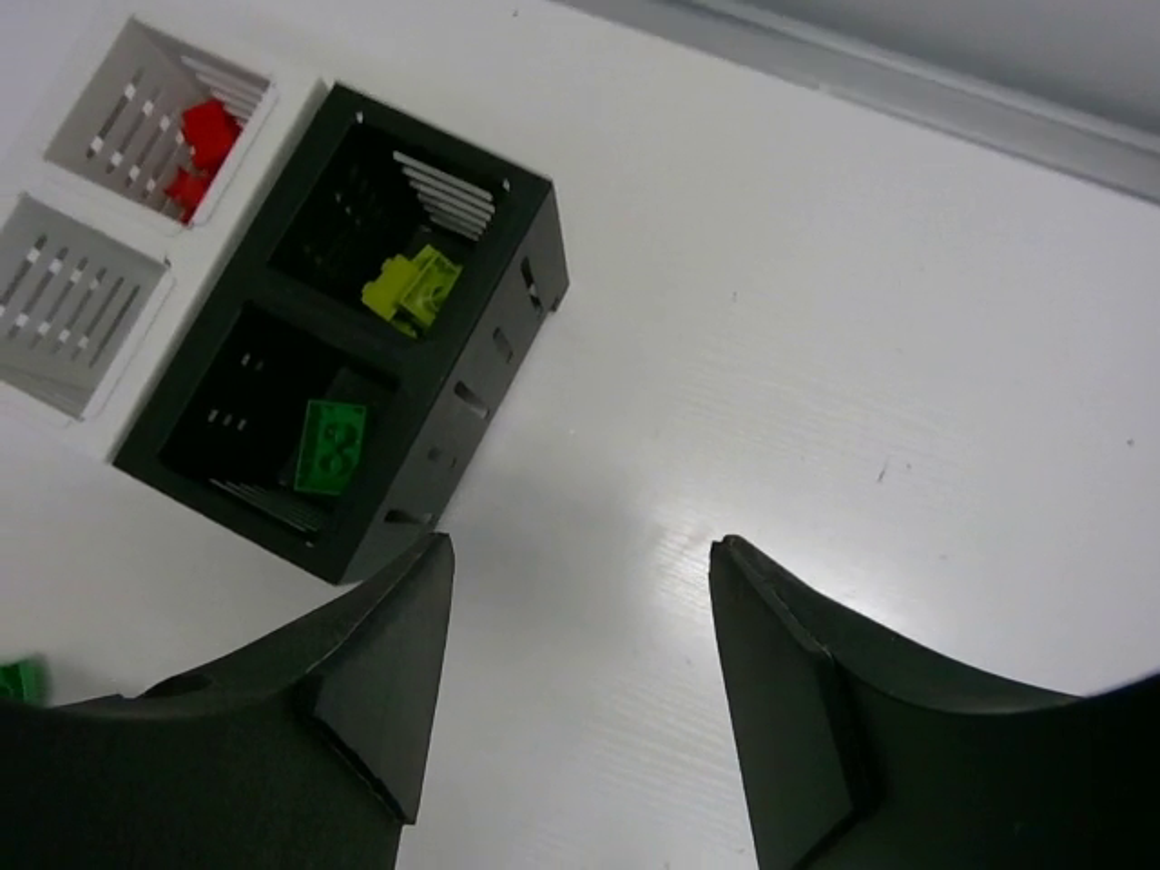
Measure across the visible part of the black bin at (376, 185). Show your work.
Actual size ≈ 18.4 cm
Edge pixels: (249, 537), (469, 145)
Size in pixels = √((469 − 249)² + (537 − 145)²) = 450 px
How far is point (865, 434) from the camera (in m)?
0.41
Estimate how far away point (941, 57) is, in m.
0.45
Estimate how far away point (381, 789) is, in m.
0.10
